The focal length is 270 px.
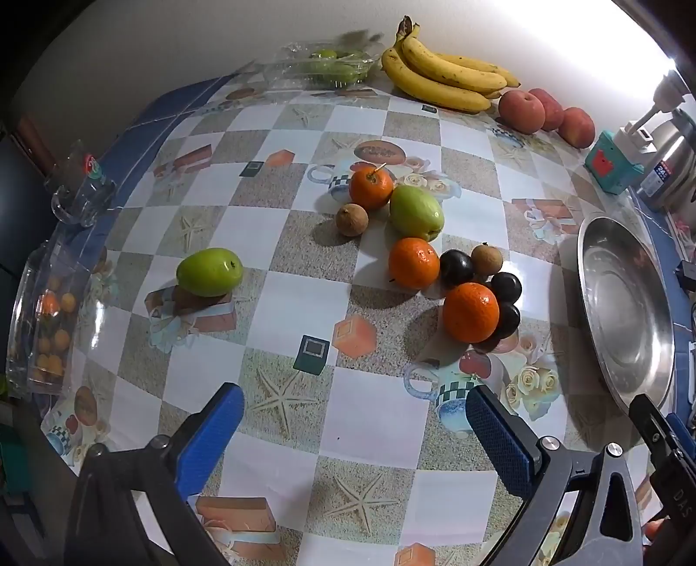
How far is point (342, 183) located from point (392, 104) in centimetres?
17.6

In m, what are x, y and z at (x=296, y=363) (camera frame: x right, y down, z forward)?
(-0.039, 0.039, 0.180)

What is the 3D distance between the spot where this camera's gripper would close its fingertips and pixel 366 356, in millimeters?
52

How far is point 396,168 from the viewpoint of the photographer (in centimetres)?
24.1

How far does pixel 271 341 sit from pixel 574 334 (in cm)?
26.5

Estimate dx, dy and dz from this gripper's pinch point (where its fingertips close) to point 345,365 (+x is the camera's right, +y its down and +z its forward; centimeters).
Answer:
(-0.5, 0.5, 4.8)

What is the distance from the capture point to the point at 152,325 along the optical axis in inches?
7.39

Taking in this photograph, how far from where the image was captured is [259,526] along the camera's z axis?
137 mm

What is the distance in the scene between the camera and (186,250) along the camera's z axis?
0.697ft

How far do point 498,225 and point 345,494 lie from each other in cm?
26.0

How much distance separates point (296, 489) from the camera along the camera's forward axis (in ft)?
0.493

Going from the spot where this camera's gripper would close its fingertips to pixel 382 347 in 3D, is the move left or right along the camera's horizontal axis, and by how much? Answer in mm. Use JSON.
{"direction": "right", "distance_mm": 21}

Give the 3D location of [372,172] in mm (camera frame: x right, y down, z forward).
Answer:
(16, -108, 197)

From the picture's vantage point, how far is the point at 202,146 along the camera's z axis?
0.262m

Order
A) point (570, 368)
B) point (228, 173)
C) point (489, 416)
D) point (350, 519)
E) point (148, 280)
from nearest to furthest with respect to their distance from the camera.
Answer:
point (489, 416), point (350, 519), point (570, 368), point (148, 280), point (228, 173)

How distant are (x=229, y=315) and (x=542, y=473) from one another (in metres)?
0.209

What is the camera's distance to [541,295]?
197 millimetres

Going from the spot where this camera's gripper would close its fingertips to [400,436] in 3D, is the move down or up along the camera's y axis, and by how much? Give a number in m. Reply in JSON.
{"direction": "down", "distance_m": 0.053}

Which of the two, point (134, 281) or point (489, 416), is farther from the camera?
point (134, 281)

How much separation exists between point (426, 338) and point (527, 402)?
4.01 inches

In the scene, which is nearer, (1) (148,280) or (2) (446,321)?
(2) (446,321)

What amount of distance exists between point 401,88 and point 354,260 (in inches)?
11.70

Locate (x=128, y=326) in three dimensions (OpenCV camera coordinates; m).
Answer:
(-0.212, 0.018, 0.187)

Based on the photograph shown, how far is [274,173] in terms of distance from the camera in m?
0.240

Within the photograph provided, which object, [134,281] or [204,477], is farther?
[134,281]

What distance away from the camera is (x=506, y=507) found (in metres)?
0.138

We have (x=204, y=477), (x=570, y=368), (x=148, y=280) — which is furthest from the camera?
(x=148, y=280)
